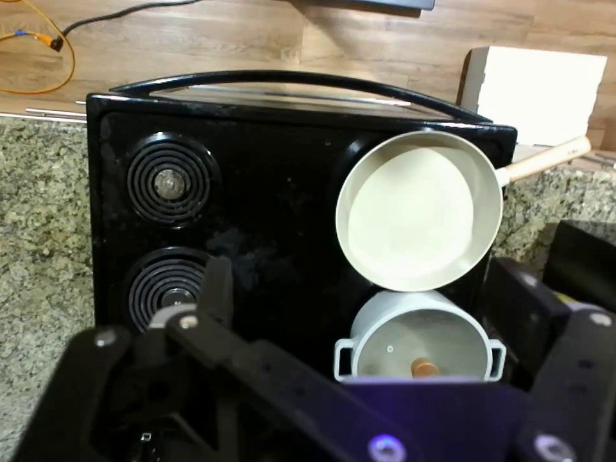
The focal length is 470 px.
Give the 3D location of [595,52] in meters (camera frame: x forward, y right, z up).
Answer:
(1.734, 1.002, 0.625)

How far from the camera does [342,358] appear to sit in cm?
85.5

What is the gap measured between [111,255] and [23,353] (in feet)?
1.102

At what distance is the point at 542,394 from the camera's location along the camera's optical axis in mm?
88

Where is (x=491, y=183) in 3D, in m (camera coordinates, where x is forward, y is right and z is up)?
(0.831, 0.312, 0.081)

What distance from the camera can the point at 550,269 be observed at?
0.979 m

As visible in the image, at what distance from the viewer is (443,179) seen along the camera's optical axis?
86.1 centimetres

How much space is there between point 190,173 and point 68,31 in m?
1.073

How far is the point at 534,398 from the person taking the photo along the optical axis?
0.083 metres

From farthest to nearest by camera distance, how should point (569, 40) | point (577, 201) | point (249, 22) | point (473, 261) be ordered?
point (569, 40)
point (249, 22)
point (577, 201)
point (473, 261)

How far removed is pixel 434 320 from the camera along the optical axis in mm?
872

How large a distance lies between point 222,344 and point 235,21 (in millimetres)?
1644

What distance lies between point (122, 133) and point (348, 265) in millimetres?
477

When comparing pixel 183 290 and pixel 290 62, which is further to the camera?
pixel 290 62

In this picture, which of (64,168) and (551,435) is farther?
(64,168)

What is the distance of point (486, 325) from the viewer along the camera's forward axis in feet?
3.147

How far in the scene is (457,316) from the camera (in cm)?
83.3

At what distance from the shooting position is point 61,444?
7.5cm

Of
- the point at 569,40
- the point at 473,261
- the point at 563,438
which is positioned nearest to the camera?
the point at 563,438

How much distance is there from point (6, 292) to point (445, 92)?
149.5 cm

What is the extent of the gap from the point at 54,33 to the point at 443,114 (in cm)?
132.7

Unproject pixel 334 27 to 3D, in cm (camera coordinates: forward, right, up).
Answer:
(160.5, 8.7, 68.7)
